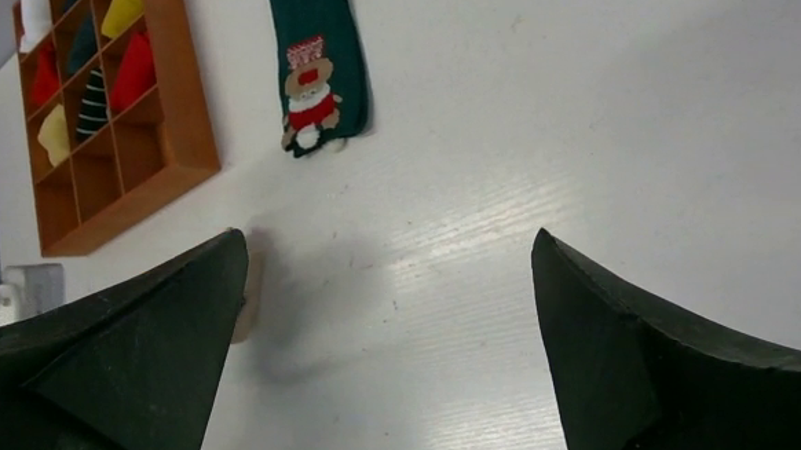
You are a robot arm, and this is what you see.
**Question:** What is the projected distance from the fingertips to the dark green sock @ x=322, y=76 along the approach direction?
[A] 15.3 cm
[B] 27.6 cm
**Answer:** [B]

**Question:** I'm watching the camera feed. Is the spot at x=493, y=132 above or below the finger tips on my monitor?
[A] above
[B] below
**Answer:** [A]

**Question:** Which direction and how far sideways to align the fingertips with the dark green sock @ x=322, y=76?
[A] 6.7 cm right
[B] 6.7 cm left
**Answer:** [B]

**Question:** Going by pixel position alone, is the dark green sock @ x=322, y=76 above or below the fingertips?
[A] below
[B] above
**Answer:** [B]

